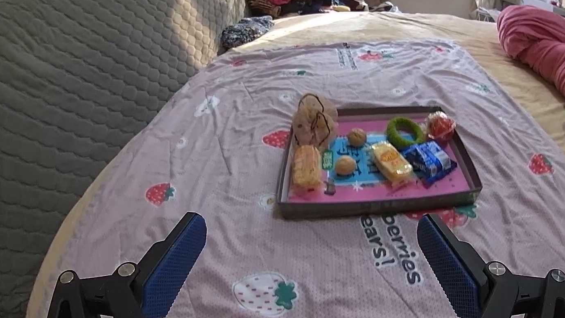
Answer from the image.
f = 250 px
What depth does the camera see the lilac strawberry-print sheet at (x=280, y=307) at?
24.2 centimetres

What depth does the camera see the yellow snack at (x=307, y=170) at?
37.6 centimetres

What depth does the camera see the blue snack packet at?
37.0 centimetres

